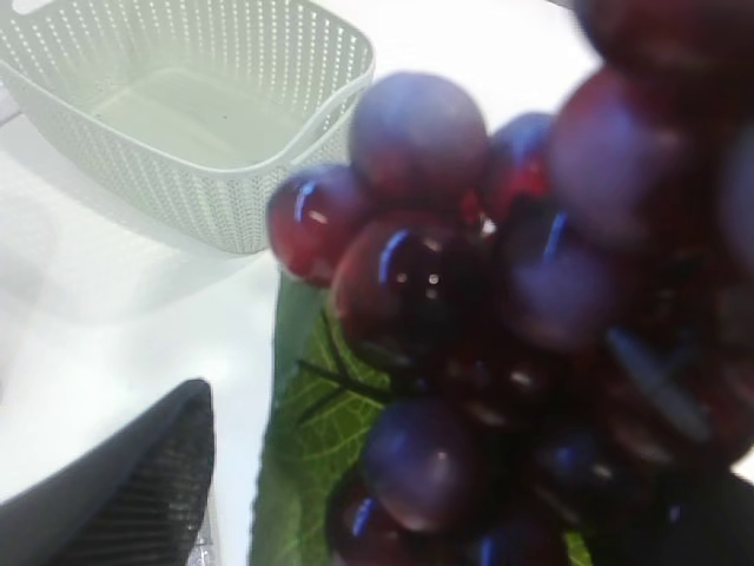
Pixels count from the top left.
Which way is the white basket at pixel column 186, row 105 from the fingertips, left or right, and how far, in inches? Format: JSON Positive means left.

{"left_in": 5.7}

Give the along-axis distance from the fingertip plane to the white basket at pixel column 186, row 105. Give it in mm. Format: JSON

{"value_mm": 342}

